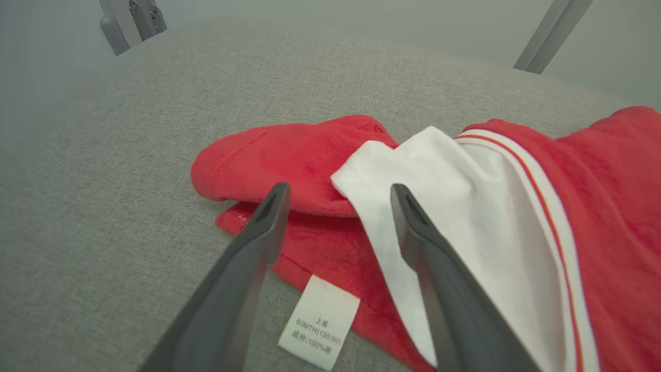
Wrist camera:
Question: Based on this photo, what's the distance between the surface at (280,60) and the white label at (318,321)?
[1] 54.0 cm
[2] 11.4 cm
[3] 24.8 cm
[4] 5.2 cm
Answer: 3

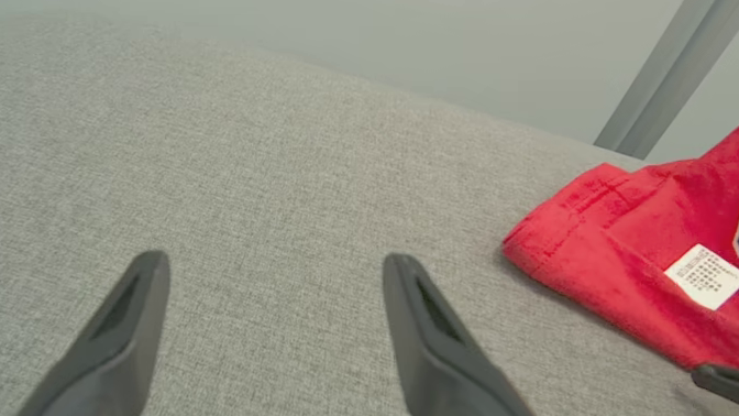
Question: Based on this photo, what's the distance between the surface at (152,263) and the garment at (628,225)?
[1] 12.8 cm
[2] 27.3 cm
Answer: 2

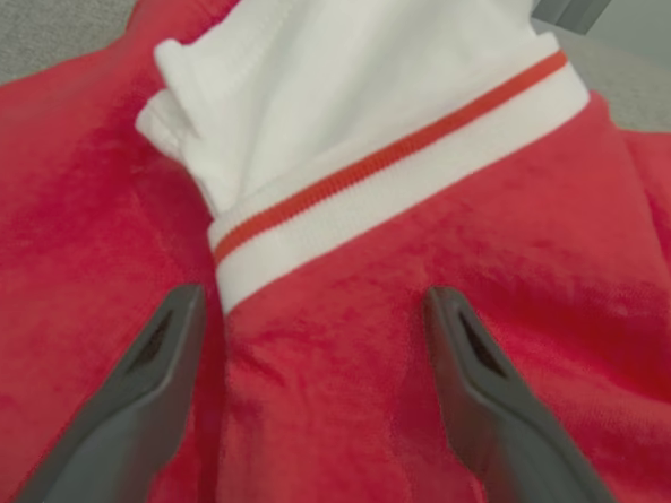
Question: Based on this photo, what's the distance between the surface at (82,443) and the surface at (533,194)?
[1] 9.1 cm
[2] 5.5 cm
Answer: 1

